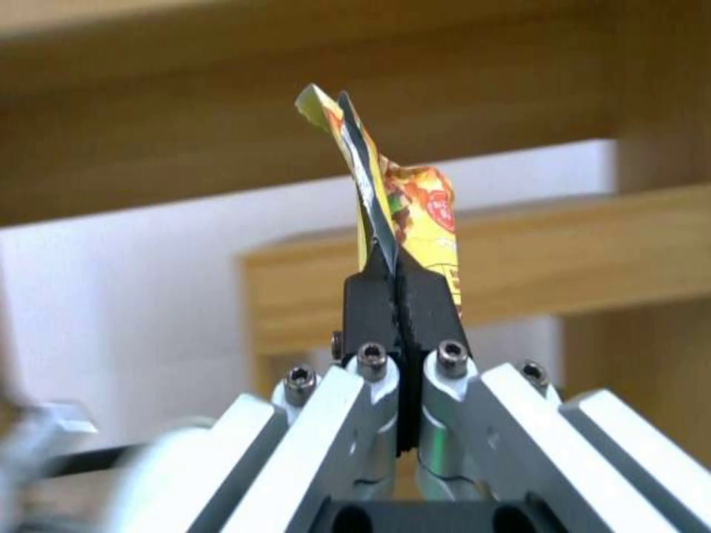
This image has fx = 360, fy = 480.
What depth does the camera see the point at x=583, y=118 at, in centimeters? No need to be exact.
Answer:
63 centimeters or so.
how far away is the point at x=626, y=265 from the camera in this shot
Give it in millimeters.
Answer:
Roughly 373 millimeters.
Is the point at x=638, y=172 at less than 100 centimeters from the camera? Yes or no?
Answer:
Yes.
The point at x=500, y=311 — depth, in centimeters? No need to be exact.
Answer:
37 centimeters or so.
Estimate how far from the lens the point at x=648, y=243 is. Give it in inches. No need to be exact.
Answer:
The camera is 15 inches from the point at x=648, y=243.
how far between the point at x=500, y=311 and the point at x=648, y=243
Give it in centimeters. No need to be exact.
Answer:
Best guess: 16 centimeters.
